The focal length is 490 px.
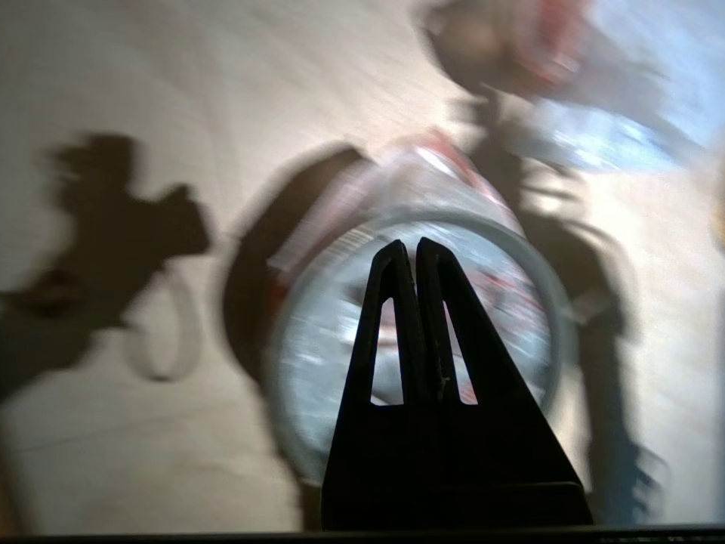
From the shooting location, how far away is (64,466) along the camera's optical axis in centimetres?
61.8

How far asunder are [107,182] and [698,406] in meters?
0.999

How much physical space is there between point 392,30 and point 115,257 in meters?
0.454

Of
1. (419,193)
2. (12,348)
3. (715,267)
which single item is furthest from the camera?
(715,267)

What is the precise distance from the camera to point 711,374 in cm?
84.3

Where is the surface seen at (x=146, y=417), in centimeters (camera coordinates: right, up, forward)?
(-28.0, -18.8, 63.3)

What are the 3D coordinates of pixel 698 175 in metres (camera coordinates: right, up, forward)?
(0.536, 0.154, 0.768)

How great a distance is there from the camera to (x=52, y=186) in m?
0.578

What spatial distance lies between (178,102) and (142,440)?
43.1cm

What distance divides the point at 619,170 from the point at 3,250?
2.606 feet

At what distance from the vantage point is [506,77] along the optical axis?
2.210 ft

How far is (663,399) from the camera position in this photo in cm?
82.8

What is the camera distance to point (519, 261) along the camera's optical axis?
1.384 ft

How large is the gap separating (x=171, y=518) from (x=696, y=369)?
872 millimetres

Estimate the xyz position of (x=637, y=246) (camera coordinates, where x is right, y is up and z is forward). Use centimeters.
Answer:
(43.4, 4.0, 76.5)

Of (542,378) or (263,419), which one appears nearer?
(542,378)

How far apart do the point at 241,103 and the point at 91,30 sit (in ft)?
0.597

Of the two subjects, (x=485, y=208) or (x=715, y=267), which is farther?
(x=715, y=267)

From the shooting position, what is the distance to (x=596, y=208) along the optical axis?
2.421 ft

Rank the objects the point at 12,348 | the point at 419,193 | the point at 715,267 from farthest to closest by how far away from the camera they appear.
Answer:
the point at 715,267, the point at 12,348, the point at 419,193

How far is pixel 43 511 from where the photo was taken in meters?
0.619

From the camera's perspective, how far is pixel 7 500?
0.576 m

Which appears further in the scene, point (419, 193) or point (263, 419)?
point (263, 419)
